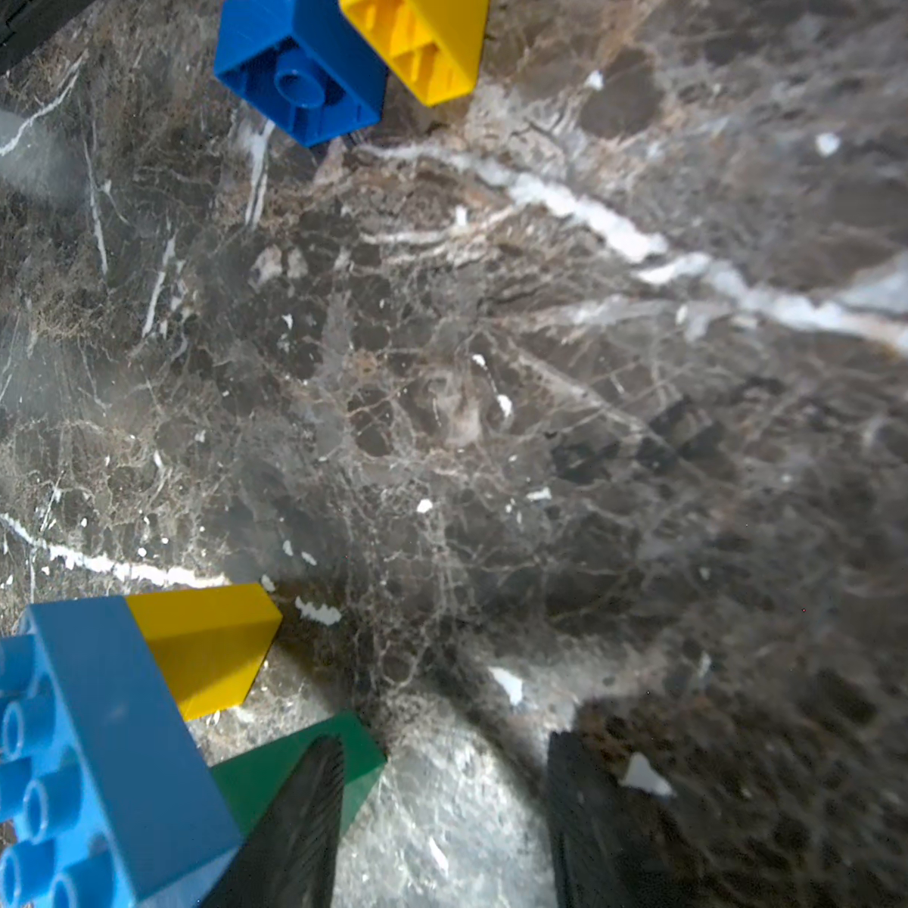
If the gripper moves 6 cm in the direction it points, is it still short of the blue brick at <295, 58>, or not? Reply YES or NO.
YES

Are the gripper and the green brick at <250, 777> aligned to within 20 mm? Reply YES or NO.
NO

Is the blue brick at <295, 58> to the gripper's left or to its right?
left

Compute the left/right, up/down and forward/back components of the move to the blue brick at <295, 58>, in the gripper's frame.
left 3.7 cm; up 11.6 cm; forward 9.5 cm

